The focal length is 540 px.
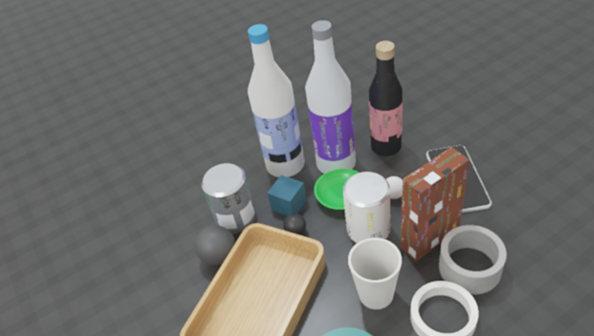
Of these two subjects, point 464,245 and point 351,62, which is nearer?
point 464,245

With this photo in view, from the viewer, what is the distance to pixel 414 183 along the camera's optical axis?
76.1 cm

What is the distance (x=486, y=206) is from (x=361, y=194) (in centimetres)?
24.1

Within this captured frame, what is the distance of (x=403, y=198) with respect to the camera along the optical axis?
2.616ft

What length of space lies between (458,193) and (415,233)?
0.090 meters

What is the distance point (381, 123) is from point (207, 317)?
0.450m

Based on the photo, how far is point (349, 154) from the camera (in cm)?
99.9

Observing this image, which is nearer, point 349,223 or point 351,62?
point 349,223

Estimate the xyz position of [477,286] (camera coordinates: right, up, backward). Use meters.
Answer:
(0.271, -0.177, -0.800)

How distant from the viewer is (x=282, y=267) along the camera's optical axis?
0.893 m

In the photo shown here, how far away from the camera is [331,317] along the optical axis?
824 mm

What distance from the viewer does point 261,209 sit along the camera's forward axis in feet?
3.246

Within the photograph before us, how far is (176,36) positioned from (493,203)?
0.924 meters

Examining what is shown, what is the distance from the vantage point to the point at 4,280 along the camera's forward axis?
3.131 ft

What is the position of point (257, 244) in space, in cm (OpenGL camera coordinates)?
(-6.8, -13.2, -93.2)

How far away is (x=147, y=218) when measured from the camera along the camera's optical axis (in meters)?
1.010

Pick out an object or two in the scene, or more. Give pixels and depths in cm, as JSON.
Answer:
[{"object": "cube", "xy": [287, 196], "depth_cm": 94.1}, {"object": "can", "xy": [229, 197], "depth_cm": 88.4}, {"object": "bottle", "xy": [386, 103], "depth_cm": 94.6}]
